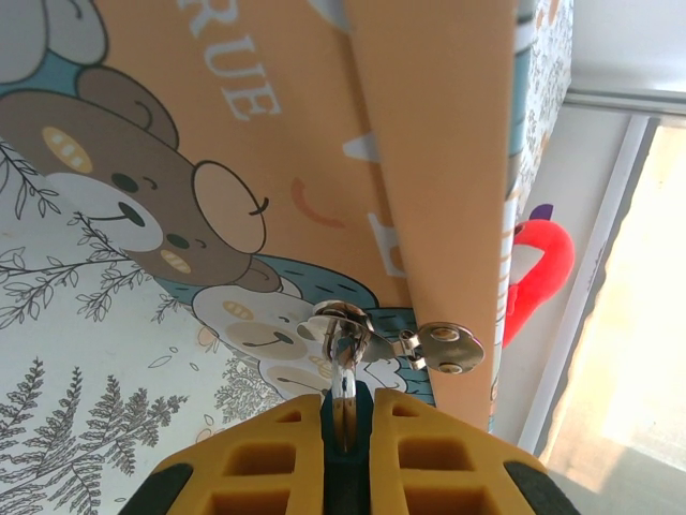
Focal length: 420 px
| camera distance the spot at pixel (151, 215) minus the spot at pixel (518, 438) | -630 millimetres |
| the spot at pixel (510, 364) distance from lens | 741 millimetres |
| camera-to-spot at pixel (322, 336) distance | 96 millimetres |
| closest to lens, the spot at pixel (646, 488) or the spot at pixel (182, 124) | the spot at pixel (182, 124) |
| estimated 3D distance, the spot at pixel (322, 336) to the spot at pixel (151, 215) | 44 millimetres |
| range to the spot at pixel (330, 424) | 77 millimetres |
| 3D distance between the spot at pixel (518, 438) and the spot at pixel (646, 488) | 188 millimetres |
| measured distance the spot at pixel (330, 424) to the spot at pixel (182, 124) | 56 millimetres |
